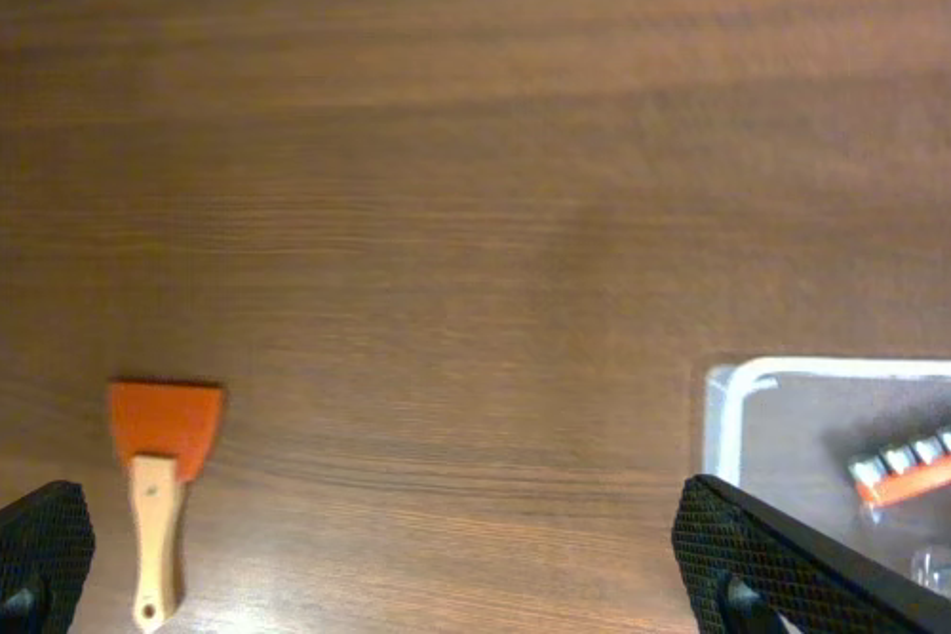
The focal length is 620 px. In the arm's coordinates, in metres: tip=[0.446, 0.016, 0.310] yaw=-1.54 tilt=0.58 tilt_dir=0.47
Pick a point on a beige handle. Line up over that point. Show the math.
Beige handle: at (155, 492)
Where the gripper would land: (518, 374)
Gap right in the picture ≈ -0.262 m
Gap up in the picture ≈ -0.092 m
Picture right, in the arm's axes = (cos(yaw), sin(yaw)) = (cos(-1.54), sin(-1.54)) = (0.031, -1.000)
Picture up, in the arm's axes = (-sin(yaw), cos(yaw)) = (1.000, 0.031)
Move = gap right × picture right + gap up × picture up = -0.262 × (0.031, -1.000) + (-0.092) × (1.000, 0.031) = (-0.100, 0.259) m
Goal = tip + move = (0.446, 0.016) + (-0.100, 0.259) = (0.346, 0.275) m
Distance to move = √((-0.100)² + 0.259²) = 0.278 m
Lined up before the move (within 0.02 m)? 0.278 ≥ 0.02, so no
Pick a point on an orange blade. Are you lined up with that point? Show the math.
Orange blade: at (164, 414)
Where the gripper would land: (518, 374)
Gap right in the picture ≈ -0.260 m
Gap up in the picture ≈ -0.036 m
Picture right, in the arm's axes = (cos(yaw), sin(yaw)) = (cos(-1.54), sin(-1.54)) = (0.031, -1.000)
Picture up, in the arm's axes = (-sin(yaw), cos(yaw)) = (1.000, 0.031)
Move = gap right × picture right + gap up × picture up = -0.260 × (0.031, -1.000) + (-0.036) × (1.000, 0.031) = (-0.044, 0.259) m
Goal = tip + move = (0.446, 0.016) + (-0.044, 0.259) = (0.402, 0.275) m
Distance to move = √((-0.044)² + 0.259²) = 0.263 m
Lined up (within 0.02 m)? 0.263 ≥ 0.02, so no
